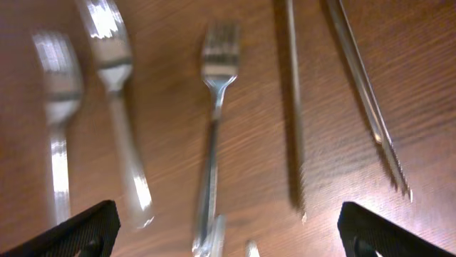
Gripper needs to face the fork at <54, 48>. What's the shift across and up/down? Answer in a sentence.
In the wrist camera view, aligning the jaws with the fork at <54, 48> takes a move of 144 millimetres to the left and 52 millimetres up.
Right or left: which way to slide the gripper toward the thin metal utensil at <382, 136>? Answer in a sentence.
Measured against the claw, the thin metal utensil at <382, 136> lies right.
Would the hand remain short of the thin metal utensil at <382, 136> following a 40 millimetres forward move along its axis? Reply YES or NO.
YES
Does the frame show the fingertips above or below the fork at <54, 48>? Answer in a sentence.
In the frame, the fingertips are below the fork at <54, 48>.
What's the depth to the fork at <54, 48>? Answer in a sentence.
The camera sees the fork at <54, 48> at a depth of 191 millimetres.
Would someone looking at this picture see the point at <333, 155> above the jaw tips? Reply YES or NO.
YES.
